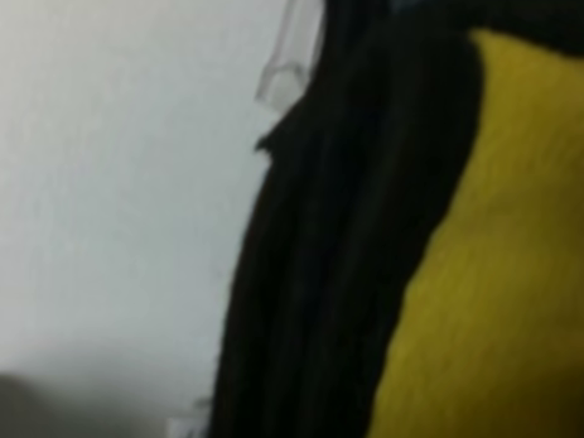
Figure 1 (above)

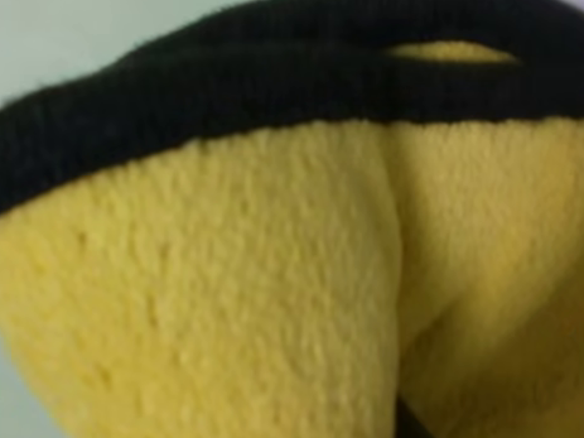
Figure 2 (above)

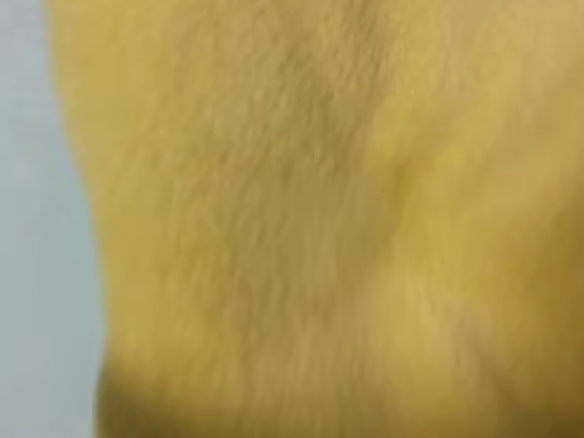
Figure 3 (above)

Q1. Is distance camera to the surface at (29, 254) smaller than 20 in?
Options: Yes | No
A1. Yes

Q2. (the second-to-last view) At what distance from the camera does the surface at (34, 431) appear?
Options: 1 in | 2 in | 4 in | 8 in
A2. 8 in

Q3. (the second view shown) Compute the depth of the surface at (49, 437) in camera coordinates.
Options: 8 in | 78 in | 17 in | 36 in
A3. 8 in

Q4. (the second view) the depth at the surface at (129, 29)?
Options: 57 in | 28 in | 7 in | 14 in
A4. 7 in

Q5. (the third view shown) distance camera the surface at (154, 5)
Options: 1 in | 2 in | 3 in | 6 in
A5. 6 in

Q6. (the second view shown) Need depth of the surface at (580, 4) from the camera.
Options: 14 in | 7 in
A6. 7 in

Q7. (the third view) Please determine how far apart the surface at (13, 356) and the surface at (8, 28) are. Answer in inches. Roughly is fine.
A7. 3 in.

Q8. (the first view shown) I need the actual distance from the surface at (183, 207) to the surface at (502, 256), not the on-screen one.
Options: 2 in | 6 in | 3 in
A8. 2 in

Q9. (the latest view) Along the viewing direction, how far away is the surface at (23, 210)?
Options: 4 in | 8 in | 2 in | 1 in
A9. 8 in

